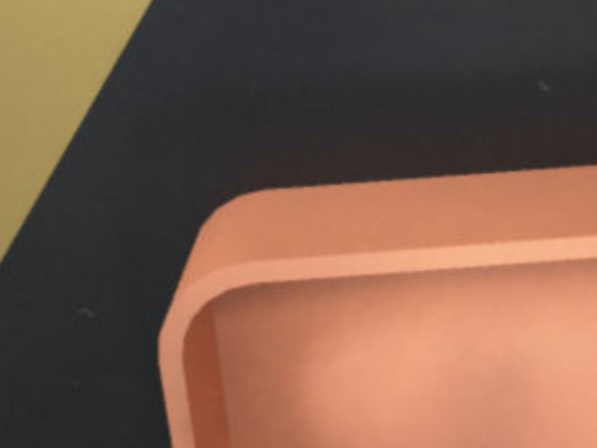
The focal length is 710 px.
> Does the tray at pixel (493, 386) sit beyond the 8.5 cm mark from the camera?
yes
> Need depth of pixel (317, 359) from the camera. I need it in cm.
20.8 cm
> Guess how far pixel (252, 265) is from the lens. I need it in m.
0.152 m
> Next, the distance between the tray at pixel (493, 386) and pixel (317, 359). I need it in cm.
5.1 cm
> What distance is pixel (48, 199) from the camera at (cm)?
19.3 cm
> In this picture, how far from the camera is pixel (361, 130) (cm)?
18.4 cm
